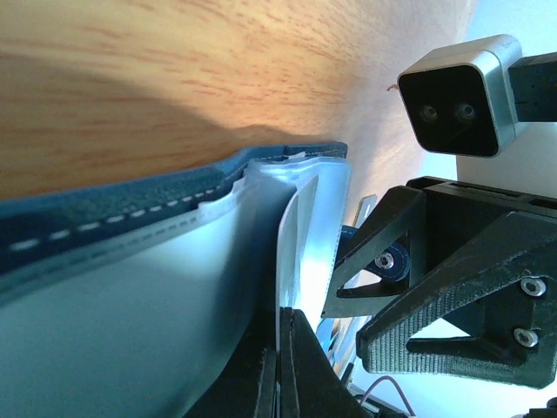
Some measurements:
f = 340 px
**Question:** Point to the wooden counter, then give the depth in metres.
**Answer:** (174, 70), 0.05 m

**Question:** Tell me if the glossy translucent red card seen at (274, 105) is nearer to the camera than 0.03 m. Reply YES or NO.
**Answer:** Not in frame.

**Question:** distance camera the spot at pixel (217, 279)
In metres, please. Roughly is fine. Number only.
**Answer:** 0.07

